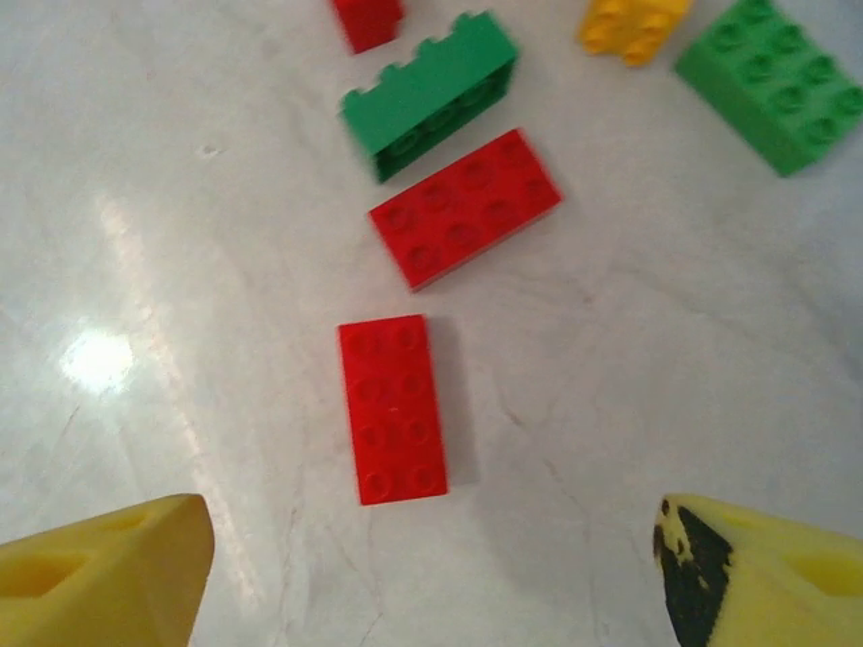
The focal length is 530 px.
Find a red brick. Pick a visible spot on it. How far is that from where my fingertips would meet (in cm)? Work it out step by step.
Where the fingertips would meet: pixel (433, 524), depth: about 9.3 cm
Red brick: pixel (393, 407), depth: about 18.5 cm
Ahead = object depth - fingertip depth = 18.5 - 9.3 = 9.2 cm
Right of the fingertips: about -1.3 cm
Down from the fingertips: about -0.6 cm
Straight-line distance = sqrt(ahead^2 + right^2 + down^2) = sqrt(9.2^2 + (-1.3)^2 + (-0.6)^2) = 9.3 cm
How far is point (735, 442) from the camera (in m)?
0.204
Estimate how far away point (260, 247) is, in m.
0.207
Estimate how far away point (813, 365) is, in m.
0.206
